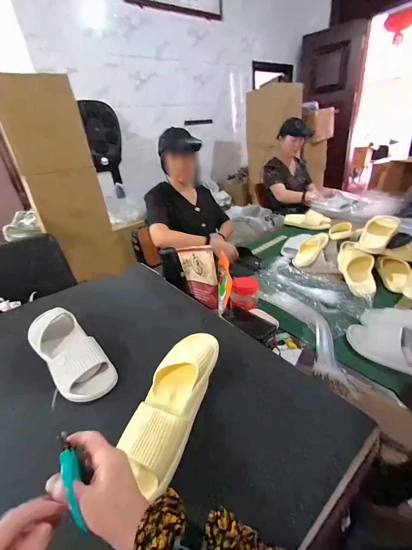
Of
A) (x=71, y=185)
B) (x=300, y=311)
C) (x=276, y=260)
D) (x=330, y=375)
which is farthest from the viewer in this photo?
(x=71, y=185)

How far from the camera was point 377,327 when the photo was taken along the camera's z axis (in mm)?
704

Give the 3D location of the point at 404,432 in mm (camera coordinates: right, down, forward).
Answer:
(404, 321, 514)

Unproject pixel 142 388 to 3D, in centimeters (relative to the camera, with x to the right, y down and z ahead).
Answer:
(-13.6, 24.4, 54.5)

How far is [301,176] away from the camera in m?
2.32

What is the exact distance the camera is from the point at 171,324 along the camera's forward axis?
0.69 metres

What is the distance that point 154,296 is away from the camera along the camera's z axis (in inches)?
32.28

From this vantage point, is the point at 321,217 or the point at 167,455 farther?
the point at 321,217

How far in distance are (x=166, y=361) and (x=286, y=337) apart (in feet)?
1.42

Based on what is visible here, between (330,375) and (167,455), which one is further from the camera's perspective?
(330,375)

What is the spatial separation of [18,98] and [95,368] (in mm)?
1987

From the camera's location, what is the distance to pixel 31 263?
1.14 meters

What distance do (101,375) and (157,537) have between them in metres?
0.35

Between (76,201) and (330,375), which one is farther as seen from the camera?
(76,201)

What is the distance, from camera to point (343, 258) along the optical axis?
3.344 ft

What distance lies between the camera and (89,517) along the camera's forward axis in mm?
260

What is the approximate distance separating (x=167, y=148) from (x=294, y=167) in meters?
1.44

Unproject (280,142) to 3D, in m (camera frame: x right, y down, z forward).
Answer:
(0.631, -1.127, 2.151)

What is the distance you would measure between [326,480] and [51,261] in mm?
1282

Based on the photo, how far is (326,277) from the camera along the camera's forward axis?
1.03m

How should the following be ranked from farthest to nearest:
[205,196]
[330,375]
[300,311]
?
[205,196] → [300,311] → [330,375]

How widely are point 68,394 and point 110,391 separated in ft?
0.27

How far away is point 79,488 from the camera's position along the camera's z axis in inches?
10.64
